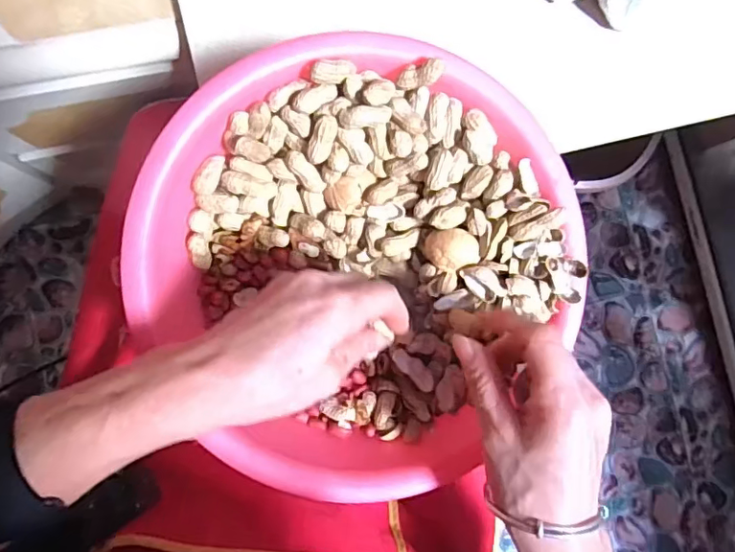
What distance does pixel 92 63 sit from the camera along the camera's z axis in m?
0.402

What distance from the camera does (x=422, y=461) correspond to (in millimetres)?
334

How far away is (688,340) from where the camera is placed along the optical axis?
86.8 cm

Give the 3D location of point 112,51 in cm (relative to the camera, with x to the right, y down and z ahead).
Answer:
(-19.0, -16.8, 40.0)

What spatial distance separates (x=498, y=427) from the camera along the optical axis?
0.884ft

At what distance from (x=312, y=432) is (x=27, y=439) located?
6.36 inches

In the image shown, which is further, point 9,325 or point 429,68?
point 9,325

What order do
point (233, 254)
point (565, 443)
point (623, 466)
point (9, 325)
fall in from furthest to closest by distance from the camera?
point (623, 466) > point (9, 325) > point (233, 254) > point (565, 443)

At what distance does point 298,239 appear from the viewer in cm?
34.8

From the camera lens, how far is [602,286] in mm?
867

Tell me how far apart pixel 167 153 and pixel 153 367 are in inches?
4.67

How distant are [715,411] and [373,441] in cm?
77.4

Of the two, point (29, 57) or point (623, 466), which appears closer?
point (29, 57)

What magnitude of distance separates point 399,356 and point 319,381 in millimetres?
96

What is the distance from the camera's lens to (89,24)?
38.4 centimetres

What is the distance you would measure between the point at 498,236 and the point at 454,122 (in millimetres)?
75

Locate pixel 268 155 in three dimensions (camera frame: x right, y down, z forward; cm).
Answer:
(-6.0, -7.3, 32.8)

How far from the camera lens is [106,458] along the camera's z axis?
0.766 feet

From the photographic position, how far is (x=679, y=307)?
0.872 meters

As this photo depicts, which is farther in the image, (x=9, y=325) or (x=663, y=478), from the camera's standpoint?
(x=663, y=478)

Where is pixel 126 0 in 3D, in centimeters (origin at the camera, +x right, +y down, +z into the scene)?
(-17.7, -20.3, 39.5)

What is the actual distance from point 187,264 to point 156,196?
0.050 metres

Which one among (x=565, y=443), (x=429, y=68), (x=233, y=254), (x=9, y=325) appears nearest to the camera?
(x=565, y=443)
